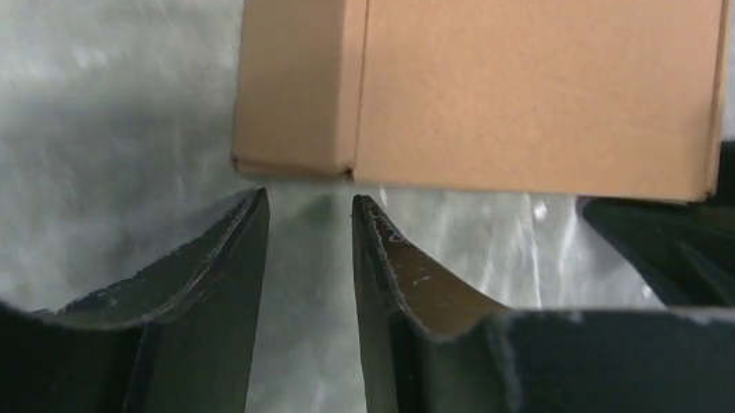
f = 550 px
1. The box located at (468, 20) left of the gripper?
no
2. How far to go forward till I'm level with the box, in cm?
3.1 centimetres
